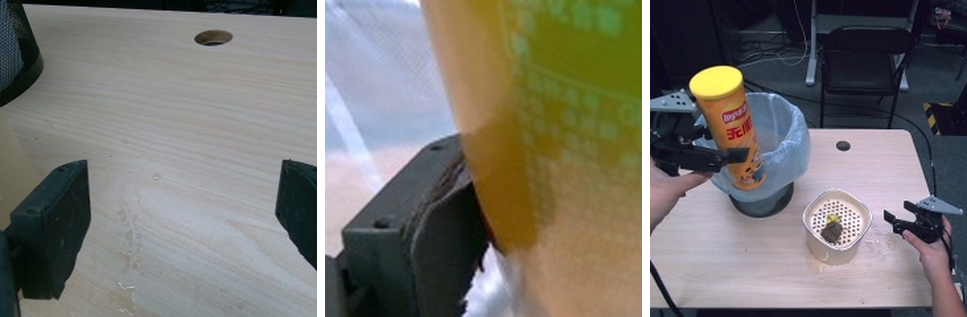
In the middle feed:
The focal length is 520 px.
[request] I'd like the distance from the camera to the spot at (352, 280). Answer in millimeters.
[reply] 76 millimeters
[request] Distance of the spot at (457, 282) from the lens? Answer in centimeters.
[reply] 8.6 centimeters
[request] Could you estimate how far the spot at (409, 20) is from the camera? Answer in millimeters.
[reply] 312 millimeters
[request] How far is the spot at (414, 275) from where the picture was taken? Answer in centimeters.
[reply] 7.4 centimeters
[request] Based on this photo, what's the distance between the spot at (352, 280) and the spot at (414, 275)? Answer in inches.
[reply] 0.3 inches
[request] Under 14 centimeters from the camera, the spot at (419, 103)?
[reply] No
